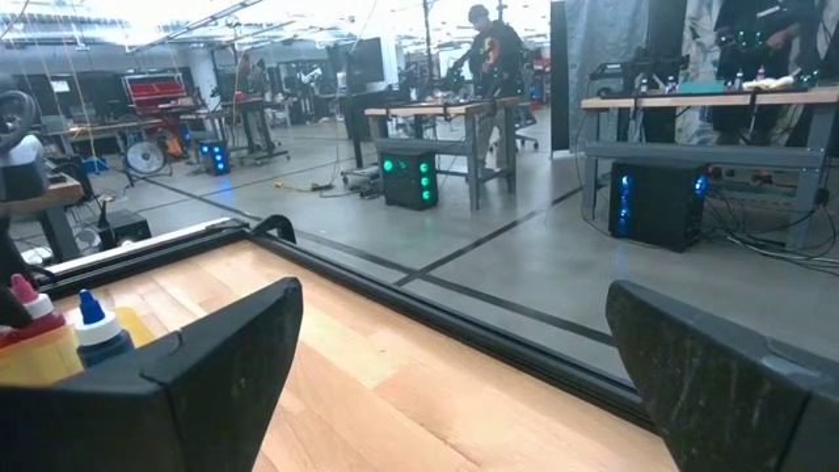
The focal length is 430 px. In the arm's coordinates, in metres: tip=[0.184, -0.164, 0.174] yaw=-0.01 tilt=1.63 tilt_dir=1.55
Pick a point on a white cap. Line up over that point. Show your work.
White cap: pixel (95, 333)
Where the gripper would land: below the picture
Error right in the picture ≈ -0.267 m
Error up in the picture ≈ 0.184 m
Picture right, in the arm's axes = (cos(yaw), sin(yaw)) = (cos(-0.01), sin(-0.01)) = (1.000, -0.010)
Picture up, in the arm's axes = (-sin(yaw), cos(yaw)) = (0.010, 1.000)
Move = error right * picture right + error up * picture up = -0.267 * (1.000, -0.010) + 0.184 * (0.010, 1.000) = (-0.265, 0.187) m
New position = tip + move = (0.184, -0.164) + (-0.265, 0.187) = (-0.081, 0.023) m
Distance to move = sqrt((-0.265)^2 + 0.187^2) = 0.324 m
Lined up before the move (within 0.02 m)? 0.324 >= 0.02, so no
